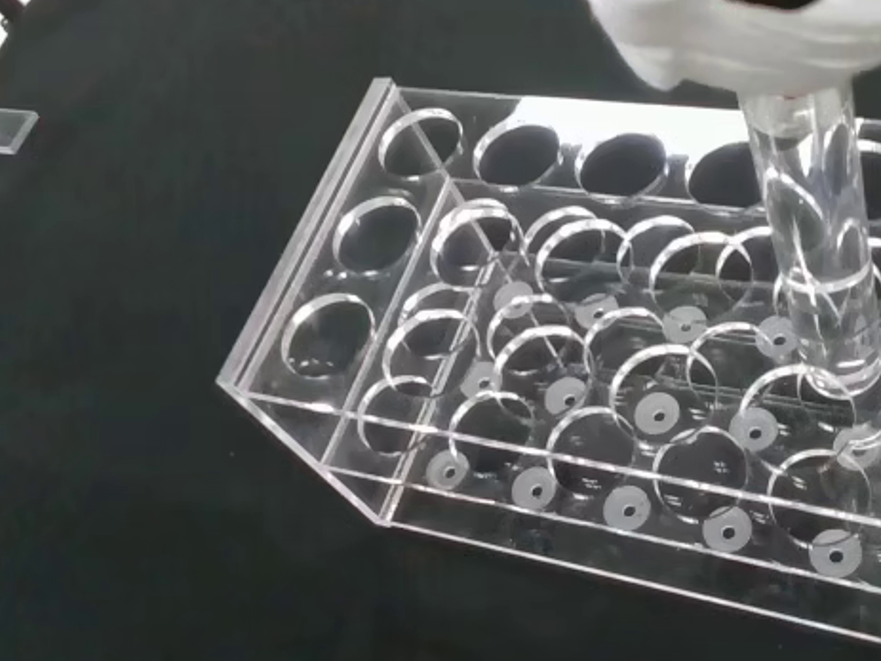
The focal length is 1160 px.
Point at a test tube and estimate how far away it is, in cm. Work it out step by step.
Location: (815, 256)
Opposite edges: (776, 249), (868, 237)
Size in the image = sqrt((868 - 776)**2 + (249 - 237)**2) = 93 px
True size ~ 1.5 cm
Distance = focal length * true size / size in the image = 1160 * 1.5 / 93 = 18.7 cm
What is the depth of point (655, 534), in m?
0.262
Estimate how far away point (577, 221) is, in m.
0.252
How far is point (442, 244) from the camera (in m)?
0.248
